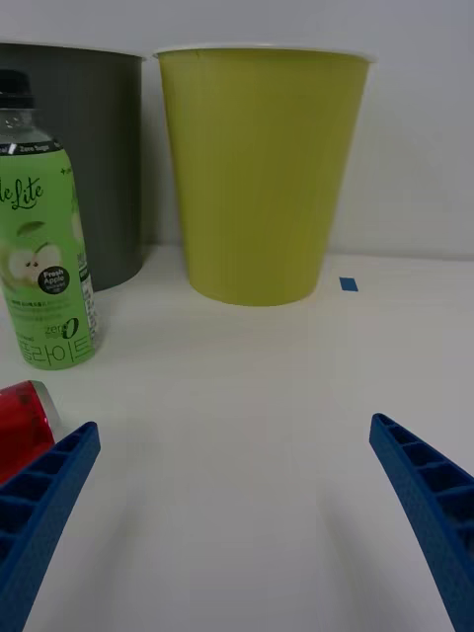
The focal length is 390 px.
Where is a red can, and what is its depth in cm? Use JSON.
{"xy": [22, 427], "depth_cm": 19.7}
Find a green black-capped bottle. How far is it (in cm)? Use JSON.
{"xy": [46, 255], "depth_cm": 26.5}
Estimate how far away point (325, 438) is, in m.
0.255
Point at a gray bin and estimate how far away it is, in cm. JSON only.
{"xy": [97, 163], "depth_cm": 36.3}
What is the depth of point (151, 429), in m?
0.258
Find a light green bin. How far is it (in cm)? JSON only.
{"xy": [259, 169], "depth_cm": 33.4}
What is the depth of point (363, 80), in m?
0.334
